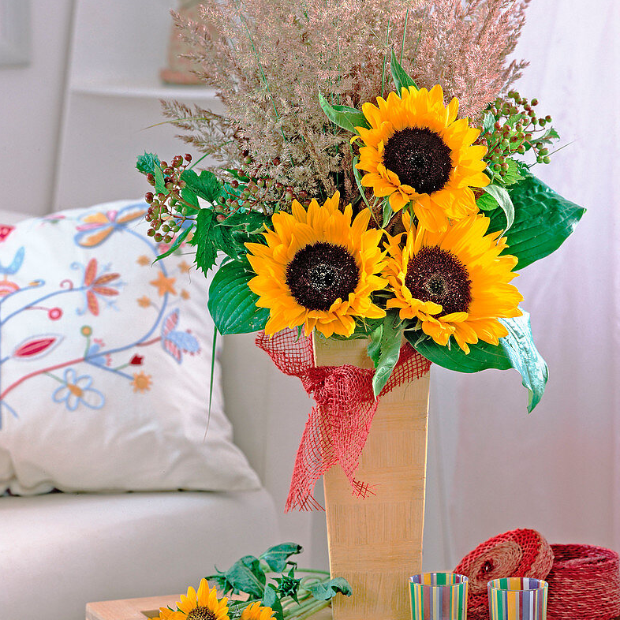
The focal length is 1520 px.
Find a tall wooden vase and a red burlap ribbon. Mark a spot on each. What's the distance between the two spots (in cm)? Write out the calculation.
Tall wooden vase: at (384, 512), depth ≈ 156.9 cm
Red burlap ribbon: at (333, 411), depth ≈ 152.8 cm
Offset across the image ≈ 12.1 cm
Depth offset = 156.9 − 152.8 = 4.1 cm
Straight-line distance = √(offset across the image² + depth offset²) = √(12.1² + 4.1²) = 12.8 cm
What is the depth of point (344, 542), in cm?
157.5
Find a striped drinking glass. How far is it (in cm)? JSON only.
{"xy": [517, 617], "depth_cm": 148.6}
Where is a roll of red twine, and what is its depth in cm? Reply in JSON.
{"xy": [502, 565], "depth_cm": 162.3}
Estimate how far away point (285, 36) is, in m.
1.48
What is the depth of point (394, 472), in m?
1.57
